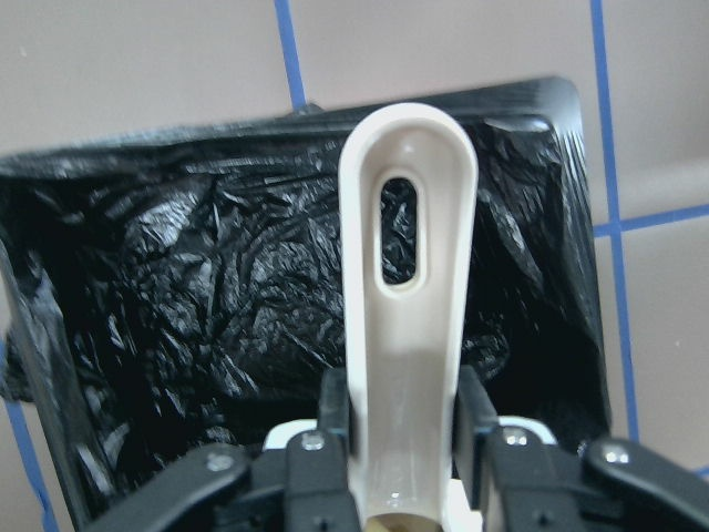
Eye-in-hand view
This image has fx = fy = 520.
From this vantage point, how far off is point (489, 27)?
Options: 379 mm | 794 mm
379 mm

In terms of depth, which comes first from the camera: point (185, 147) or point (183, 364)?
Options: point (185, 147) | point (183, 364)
point (185, 147)

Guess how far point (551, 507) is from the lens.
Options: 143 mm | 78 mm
78 mm

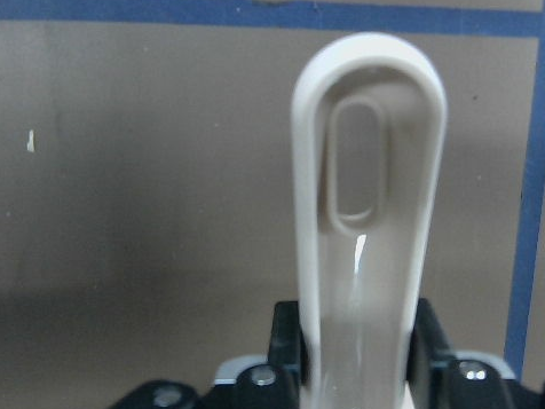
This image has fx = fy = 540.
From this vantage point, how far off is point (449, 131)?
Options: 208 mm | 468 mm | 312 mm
208 mm

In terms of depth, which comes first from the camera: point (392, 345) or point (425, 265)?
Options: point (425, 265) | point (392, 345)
point (392, 345)

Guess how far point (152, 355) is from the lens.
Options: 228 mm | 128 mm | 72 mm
228 mm

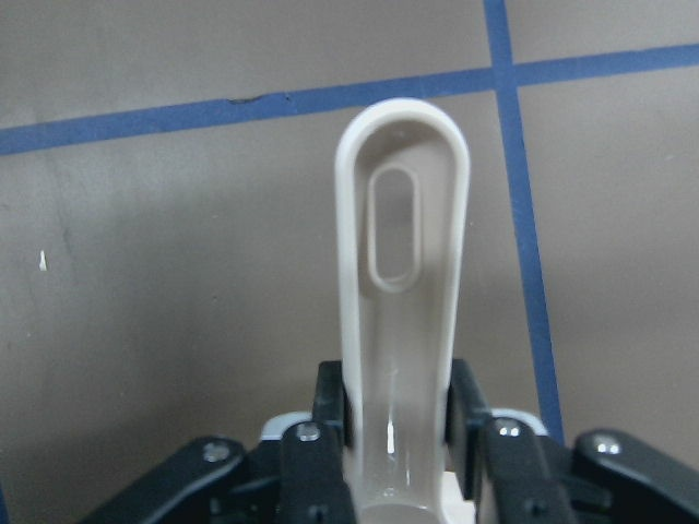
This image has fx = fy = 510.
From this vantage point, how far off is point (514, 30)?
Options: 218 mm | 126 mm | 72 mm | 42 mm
218 mm

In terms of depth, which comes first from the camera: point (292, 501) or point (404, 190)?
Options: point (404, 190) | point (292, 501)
point (292, 501)

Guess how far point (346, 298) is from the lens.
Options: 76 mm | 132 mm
132 mm

